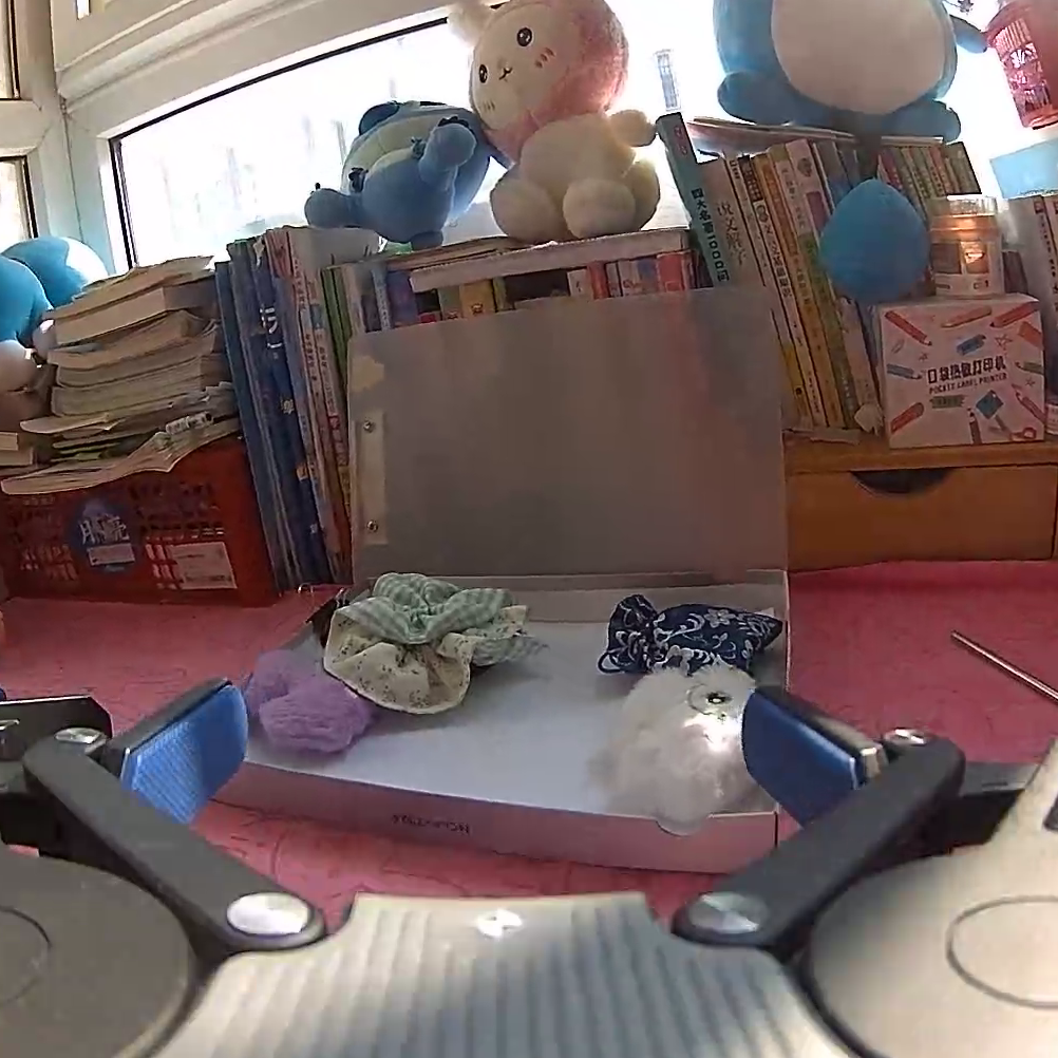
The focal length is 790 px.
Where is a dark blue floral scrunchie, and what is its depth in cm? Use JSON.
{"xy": [685, 636], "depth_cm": 40.9}
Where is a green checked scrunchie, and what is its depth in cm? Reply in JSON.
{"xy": [432, 641], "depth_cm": 44.8}
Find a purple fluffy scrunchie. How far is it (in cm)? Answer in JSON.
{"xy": [305, 715], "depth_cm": 39.5}
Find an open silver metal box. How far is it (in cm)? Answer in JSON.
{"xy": [469, 815], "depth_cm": 31.1}
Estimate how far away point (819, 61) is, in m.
0.459
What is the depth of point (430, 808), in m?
0.317
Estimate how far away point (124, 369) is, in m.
0.618
